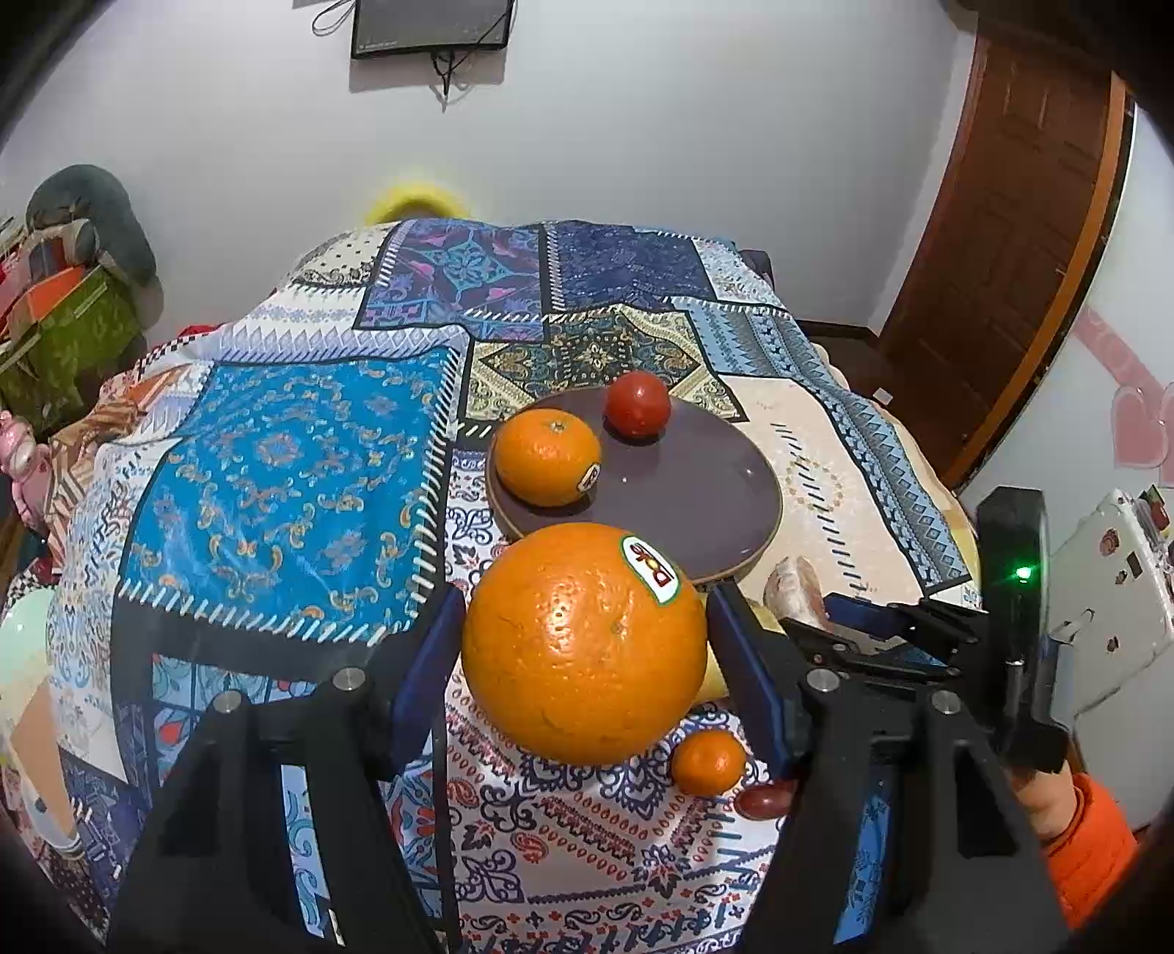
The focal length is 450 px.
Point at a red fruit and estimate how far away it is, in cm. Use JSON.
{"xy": [637, 405], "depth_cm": 31.5}
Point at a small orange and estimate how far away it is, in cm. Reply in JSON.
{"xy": [548, 455], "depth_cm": 24.9}
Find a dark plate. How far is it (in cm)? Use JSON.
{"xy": [698, 492], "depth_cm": 30.0}
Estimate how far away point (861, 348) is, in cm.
189.6
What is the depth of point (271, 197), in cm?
83.7
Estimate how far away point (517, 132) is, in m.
0.96
